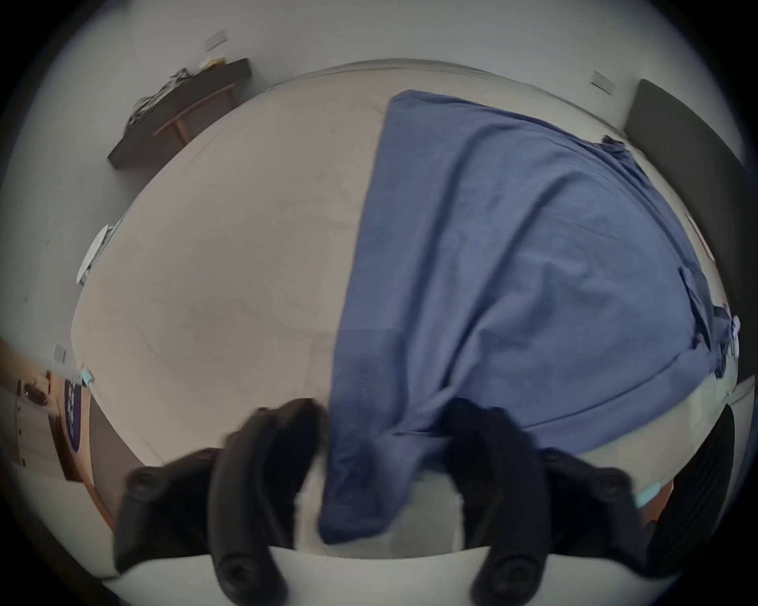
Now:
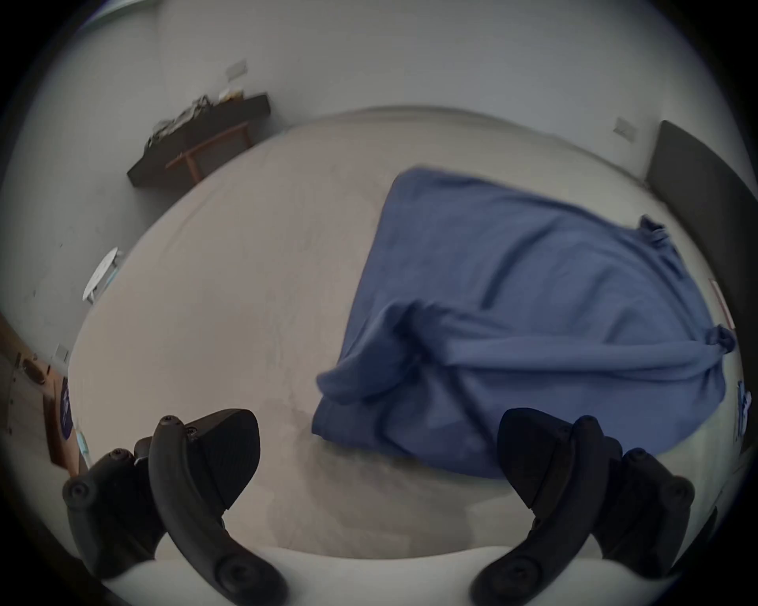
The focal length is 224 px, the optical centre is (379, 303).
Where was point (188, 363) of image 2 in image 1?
[235, 206]
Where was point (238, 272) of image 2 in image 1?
[275, 152]
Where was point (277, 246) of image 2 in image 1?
[307, 135]
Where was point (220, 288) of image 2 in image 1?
[259, 163]
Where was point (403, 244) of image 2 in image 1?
[408, 125]
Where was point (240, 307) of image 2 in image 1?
[284, 164]
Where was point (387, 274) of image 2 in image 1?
[401, 136]
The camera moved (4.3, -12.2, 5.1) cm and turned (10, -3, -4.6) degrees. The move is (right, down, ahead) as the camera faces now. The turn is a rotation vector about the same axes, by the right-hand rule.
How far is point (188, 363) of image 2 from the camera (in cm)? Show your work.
In image 1: (235, 206)
Lens distortion: too large to triangulate
Depth ≈ 14.1 cm
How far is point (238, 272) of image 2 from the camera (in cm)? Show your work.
In image 1: (275, 152)
Lens distortion: too large to triangulate
Depth ≈ 20.0 cm
